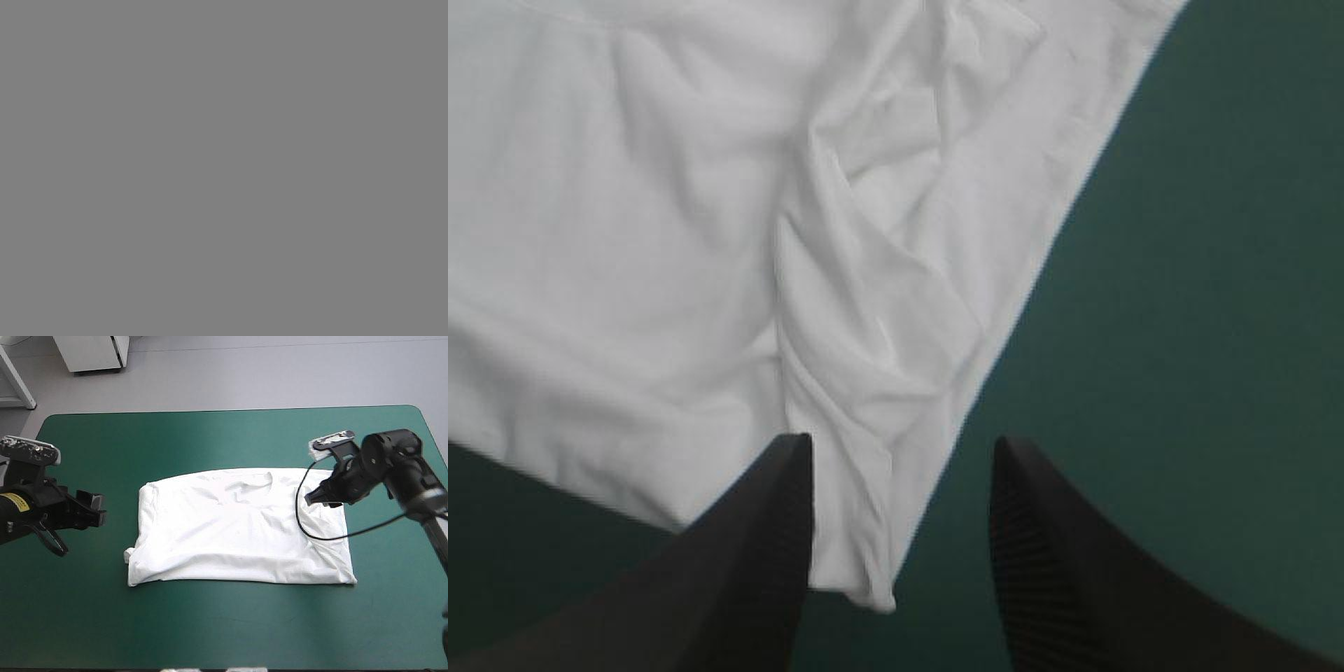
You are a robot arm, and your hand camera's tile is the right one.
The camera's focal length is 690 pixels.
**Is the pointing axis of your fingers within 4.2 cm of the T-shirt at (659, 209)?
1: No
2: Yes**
1

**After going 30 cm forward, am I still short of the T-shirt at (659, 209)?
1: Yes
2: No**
2

